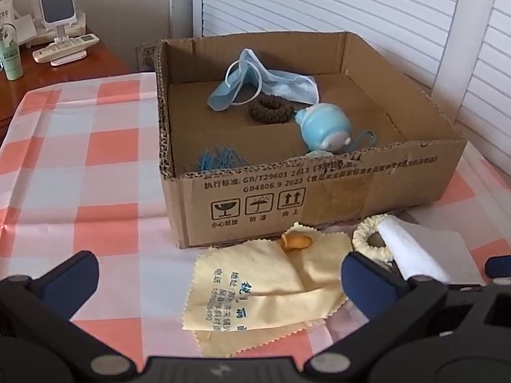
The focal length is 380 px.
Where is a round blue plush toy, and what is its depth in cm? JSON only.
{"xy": [326, 129], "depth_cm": 31.9}
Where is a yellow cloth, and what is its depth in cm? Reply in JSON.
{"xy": [253, 294], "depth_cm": 25.4}
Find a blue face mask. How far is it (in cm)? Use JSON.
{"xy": [298, 88], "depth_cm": 42.7}
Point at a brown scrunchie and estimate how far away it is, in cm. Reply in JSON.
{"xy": [267, 108], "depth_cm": 40.6}
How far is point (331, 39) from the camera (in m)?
0.455
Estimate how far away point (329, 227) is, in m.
0.302
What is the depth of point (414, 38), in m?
0.507
